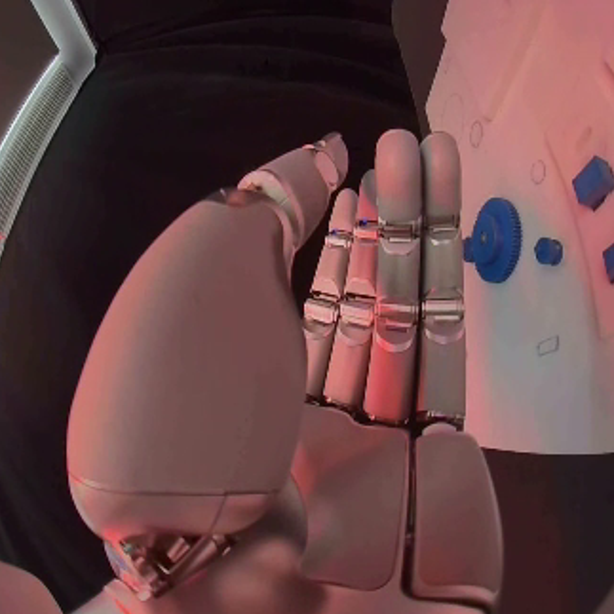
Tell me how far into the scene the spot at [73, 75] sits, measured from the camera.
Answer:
0.773 metres.
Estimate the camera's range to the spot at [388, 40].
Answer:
0.727 metres.
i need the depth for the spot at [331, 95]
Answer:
0.684 metres.
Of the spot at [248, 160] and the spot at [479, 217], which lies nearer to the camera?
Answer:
The spot at [479, 217].
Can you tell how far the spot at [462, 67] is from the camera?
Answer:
0.215 metres.
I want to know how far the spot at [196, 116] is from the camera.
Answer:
0.693 metres.
